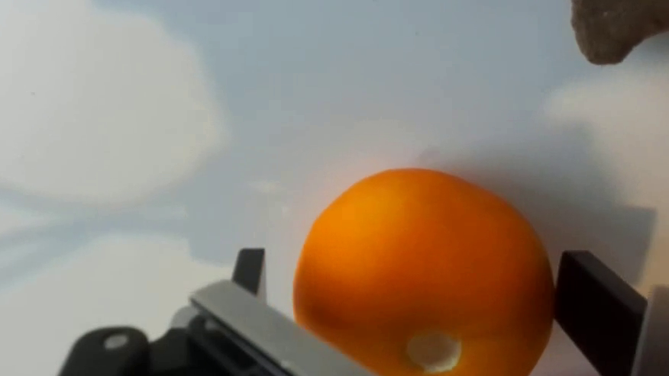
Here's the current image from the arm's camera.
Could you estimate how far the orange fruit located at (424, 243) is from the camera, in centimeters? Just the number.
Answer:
15.1
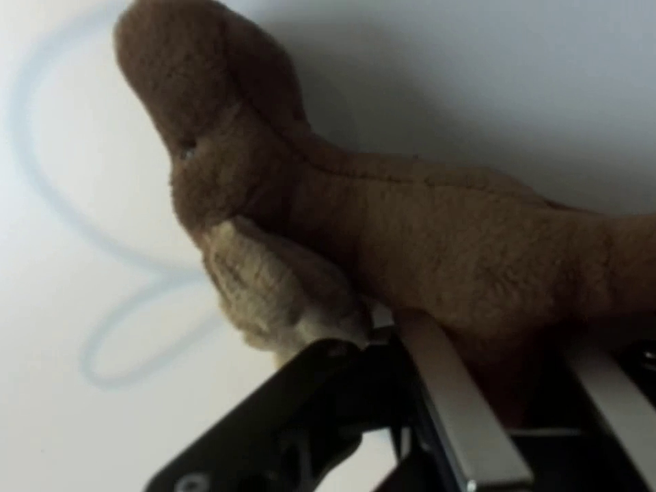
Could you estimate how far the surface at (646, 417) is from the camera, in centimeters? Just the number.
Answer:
8.5
